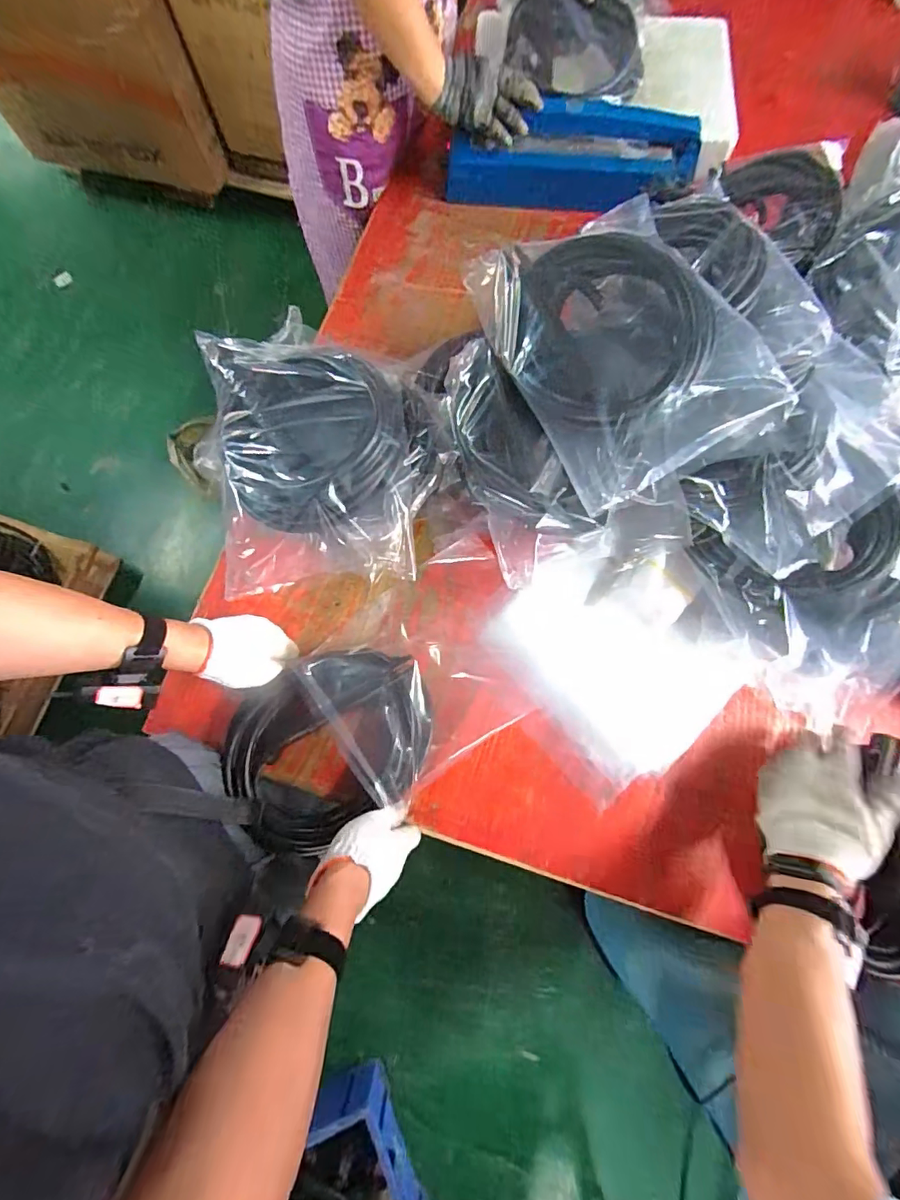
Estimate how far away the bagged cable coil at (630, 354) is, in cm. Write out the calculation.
Opposite edges: (557, 241), (691, 473)
True size ≈ 31.3 cm
Size in the image = √((691 - 557)² + (473 - 241)²) = 268 px
Focal length ≈ 500 px
Depth = focal length · true size / size in the image = 500 · 31.3 / 268 = 58.4 cm
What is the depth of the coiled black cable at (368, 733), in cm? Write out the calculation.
Opposite edges: (221, 750), (427, 750)
True size ≈ 25.0 cm
Size in the image = 427 - 221 = 206 px
Depth = focal length · true size / size in the image = 500 · 25.0 / 206 = 60.7 cm
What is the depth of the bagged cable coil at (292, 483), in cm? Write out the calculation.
Opposite edges: (276, 340), (276, 590)
True size ≈ 30.9 cm
Size in the image = 590 - 340 = 250 px
Depth = focal length · true size / size in the image = 500 · 30.9 / 250 = 61.8 cm
